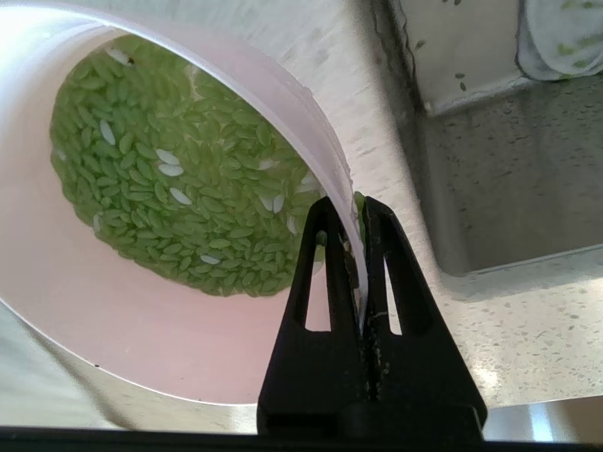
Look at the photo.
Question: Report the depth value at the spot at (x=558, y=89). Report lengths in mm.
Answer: ~315 millimetres.

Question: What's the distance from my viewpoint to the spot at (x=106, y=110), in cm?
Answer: ~14.9 centimetres.

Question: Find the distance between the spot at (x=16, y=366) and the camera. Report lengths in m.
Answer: ~0.261 metres.

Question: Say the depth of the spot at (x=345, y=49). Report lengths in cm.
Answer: ~14.9 centimetres.

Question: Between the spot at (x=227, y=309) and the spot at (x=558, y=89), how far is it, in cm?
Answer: ~30.8 centimetres.

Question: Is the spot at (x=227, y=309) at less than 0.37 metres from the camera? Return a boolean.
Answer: True

